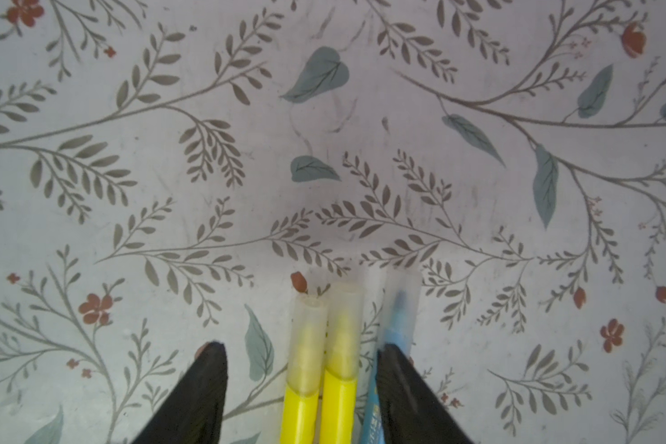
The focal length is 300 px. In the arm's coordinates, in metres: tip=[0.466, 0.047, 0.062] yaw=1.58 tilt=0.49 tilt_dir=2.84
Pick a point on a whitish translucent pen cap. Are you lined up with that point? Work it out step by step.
Whitish translucent pen cap: pixel (308, 337)
Where the gripper would land: (287, 309)
Offset right in the image: about 0.008 m
Offset up in the image: about -0.008 m
Image right, in the arm's axes = (cos(yaw), sin(yaw)) = (cos(1.58), sin(1.58)) = (-0.009, 1.000)
Image up, in the arm's axes = (-sin(yaw), cos(yaw)) = (-1.000, -0.009)
Move = offset right * image right + offset up * image up = 0.008 * (-0.009, 1.000) + (-0.008) * (-1.000, -0.009) = (0.008, 0.008) m
Goal = tip + move = (0.466, 0.047) + (0.008, 0.008) = (0.474, 0.055) m
Length of the move = sqrt(0.008^2 + 0.008^2) = 0.011 m
Lined up (within 0.02 m)? 0.011 < 0.02, so yes
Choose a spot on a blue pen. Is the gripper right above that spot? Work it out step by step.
Blue pen: pixel (371, 435)
Where the gripper would land: (287, 309)
Offset right in the image: about 0.039 m
Offset up in the image: about -0.055 m
Image right, in the arm's axes = (cos(yaw), sin(yaw)) = (cos(1.58), sin(1.58)) = (-0.009, 1.000)
Image up, in the arm's axes = (-sin(yaw), cos(yaw)) = (-1.000, -0.009)
Move = offset right * image right + offset up * image up = 0.039 * (-0.009, 1.000) + (-0.055) * (-1.000, -0.009) = (0.055, 0.039) m
Goal = tip + move = (0.466, 0.047) + (0.055, 0.039) = (0.521, 0.086) m
Length of the move = sqrt(0.055^2 + 0.039^2) = 0.067 m
Lined up (within 0.02 m)? 0.067 >= 0.02, so no
